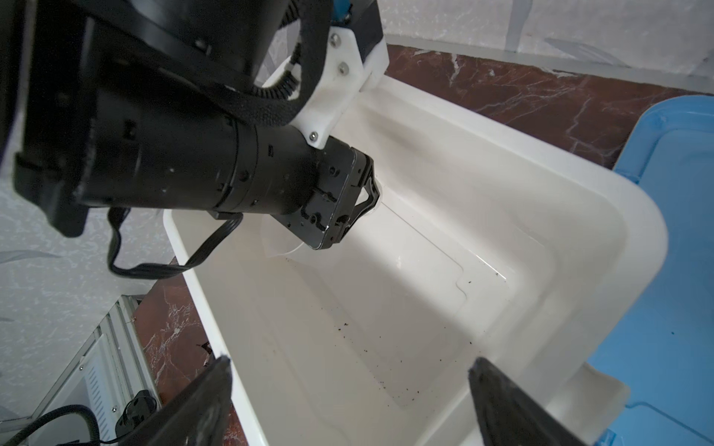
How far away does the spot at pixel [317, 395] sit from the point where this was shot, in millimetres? 205 millimetres
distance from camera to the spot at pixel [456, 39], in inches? 17.1 inches
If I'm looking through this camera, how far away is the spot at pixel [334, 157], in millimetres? 157 millimetres
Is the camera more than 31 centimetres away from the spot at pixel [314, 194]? no
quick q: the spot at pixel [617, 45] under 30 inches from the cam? yes
